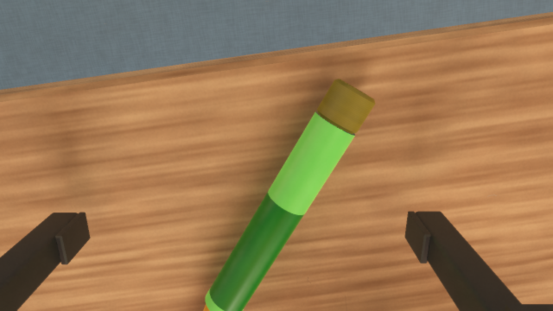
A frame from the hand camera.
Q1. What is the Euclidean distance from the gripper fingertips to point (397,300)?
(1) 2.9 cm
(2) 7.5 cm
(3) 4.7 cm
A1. 2

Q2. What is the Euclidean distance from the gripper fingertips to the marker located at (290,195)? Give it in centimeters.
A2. 1.9 cm

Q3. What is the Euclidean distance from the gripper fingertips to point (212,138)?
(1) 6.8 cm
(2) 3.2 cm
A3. 2

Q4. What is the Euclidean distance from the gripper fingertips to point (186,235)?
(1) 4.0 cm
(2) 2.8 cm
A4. 2

